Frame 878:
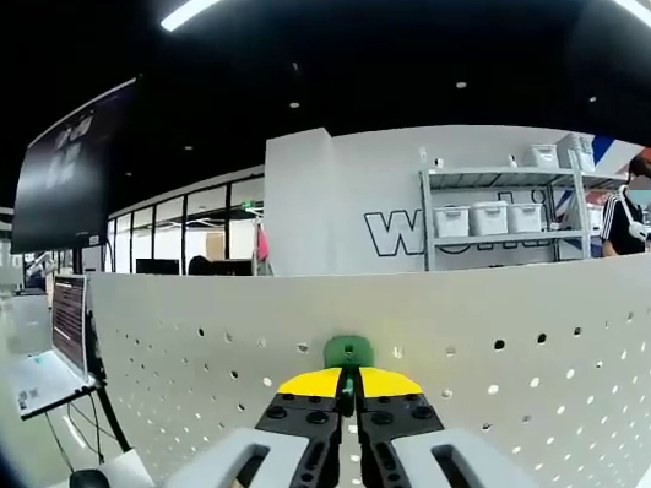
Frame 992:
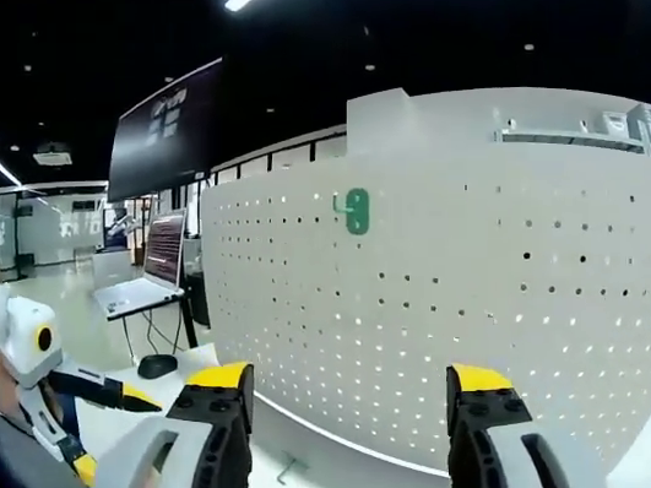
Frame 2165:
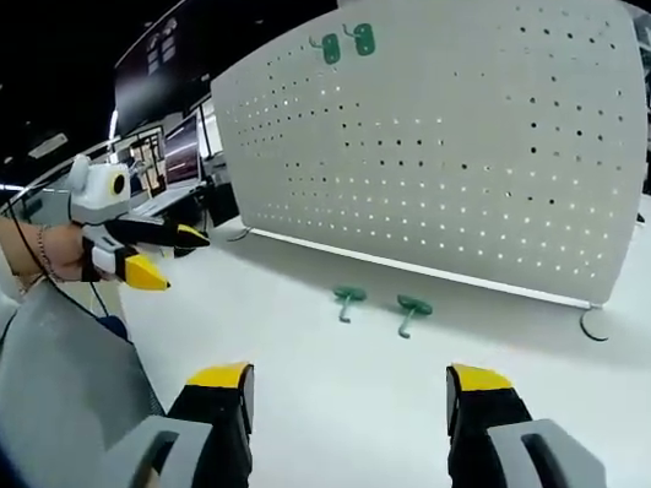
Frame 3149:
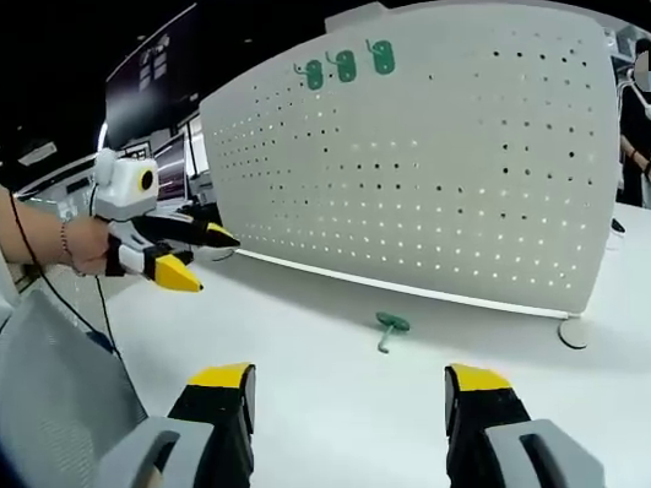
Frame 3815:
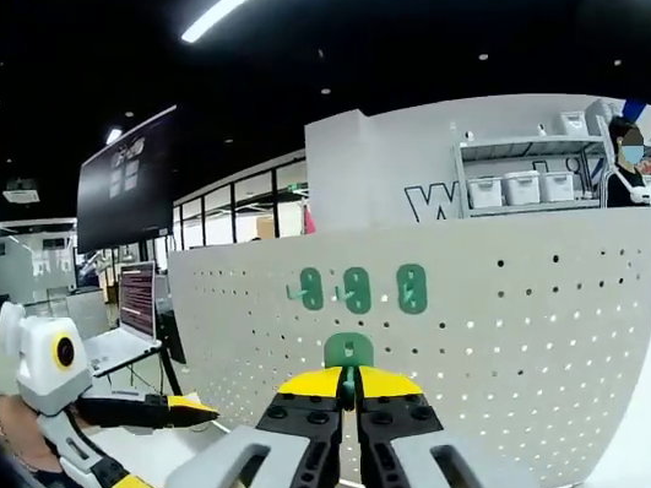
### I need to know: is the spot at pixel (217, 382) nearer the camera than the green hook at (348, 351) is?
no

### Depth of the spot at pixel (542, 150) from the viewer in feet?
about 6 feet

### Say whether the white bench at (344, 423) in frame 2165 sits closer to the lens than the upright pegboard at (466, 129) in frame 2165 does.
yes

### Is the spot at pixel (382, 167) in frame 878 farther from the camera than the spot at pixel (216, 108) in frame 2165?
yes

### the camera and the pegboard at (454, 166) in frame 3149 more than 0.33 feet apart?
yes

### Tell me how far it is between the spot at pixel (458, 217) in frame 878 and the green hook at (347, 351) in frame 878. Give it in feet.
about 6 feet

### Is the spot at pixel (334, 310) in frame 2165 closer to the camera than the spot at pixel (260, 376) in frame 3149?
no

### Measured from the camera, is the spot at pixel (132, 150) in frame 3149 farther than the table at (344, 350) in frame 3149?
yes

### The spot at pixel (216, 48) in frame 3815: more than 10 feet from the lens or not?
no

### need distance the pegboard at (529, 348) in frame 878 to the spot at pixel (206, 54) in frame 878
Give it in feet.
about 8 feet

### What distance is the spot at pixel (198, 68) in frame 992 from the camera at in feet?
about 2 feet

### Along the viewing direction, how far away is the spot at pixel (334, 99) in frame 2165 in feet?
about 1 foot

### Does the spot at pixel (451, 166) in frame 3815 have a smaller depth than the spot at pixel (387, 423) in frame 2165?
no

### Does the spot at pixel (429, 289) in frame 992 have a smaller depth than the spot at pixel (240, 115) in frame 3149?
yes

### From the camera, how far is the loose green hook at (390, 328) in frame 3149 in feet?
about 1 foot

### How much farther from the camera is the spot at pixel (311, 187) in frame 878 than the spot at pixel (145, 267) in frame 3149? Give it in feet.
8 feet

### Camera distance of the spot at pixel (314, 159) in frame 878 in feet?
about 9 feet

